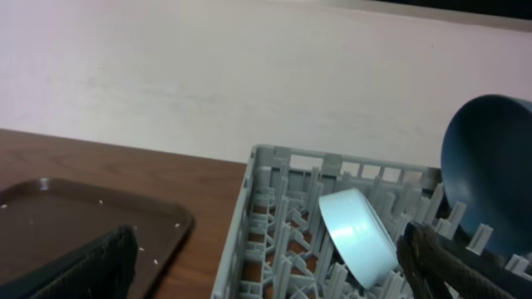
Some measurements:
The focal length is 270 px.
The side-to-side move that centers the gripper on the brown tray at (x=60, y=212) is 308mm left.
Moving straight along its axis, the tool tip reaches the level of the brown tray at (x=60, y=212) after 252mm.
